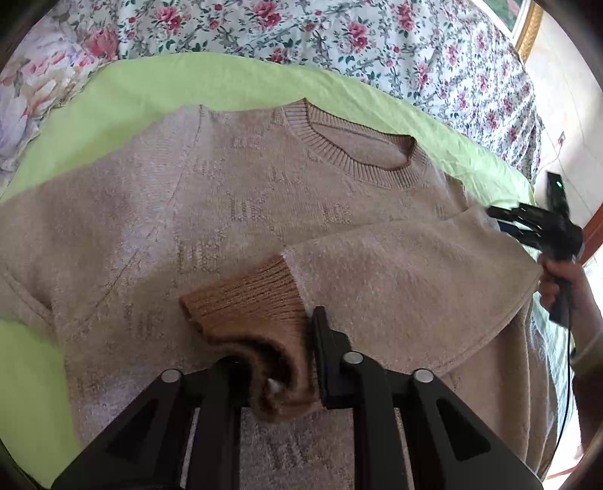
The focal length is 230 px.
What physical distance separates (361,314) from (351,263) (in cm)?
3.3

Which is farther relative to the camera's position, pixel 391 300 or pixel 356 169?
pixel 356 169

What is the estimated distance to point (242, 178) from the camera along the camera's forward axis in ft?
0.53

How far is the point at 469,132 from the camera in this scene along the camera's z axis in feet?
1.32

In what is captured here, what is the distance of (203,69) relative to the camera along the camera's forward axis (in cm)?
21.4

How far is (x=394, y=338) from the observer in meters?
0.12

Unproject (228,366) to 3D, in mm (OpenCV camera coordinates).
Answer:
(-25, 42, 75)

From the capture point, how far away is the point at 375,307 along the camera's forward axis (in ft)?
0.43

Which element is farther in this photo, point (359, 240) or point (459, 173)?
point (459, 173)

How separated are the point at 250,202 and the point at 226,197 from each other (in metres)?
0.02

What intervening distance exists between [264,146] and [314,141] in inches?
2.14

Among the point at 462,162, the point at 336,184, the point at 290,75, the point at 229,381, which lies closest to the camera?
the point at 229,381

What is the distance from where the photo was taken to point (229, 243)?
0.443 feet

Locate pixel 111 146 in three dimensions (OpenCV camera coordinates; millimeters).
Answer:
(-166, -94, 141)

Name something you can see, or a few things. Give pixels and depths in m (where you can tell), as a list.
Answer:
- pastel floral pillow (34, 83)
- light green sheet (158, 87): 0.183 m
- floral bedspread (339, 34)
- tan knit sweater (234, 210): 0.147 m

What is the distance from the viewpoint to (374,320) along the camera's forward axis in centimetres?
12.9

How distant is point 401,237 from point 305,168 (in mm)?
97

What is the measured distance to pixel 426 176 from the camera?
235 mm
